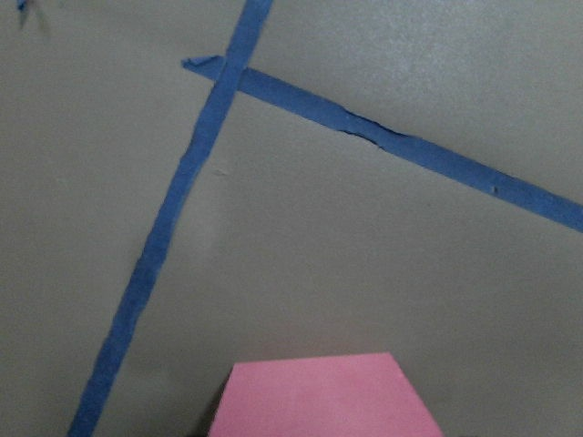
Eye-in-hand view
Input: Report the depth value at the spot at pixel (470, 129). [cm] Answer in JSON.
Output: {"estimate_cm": 16.4}
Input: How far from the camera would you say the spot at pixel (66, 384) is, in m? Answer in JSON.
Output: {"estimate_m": 0.165}
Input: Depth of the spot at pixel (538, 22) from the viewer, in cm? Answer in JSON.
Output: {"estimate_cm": 16.3}
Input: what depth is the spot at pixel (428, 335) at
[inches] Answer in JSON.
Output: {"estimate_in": 6.5}
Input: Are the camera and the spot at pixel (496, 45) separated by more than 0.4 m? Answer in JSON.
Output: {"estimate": false}
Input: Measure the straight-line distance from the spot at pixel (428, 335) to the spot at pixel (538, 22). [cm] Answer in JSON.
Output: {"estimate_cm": 13.0}
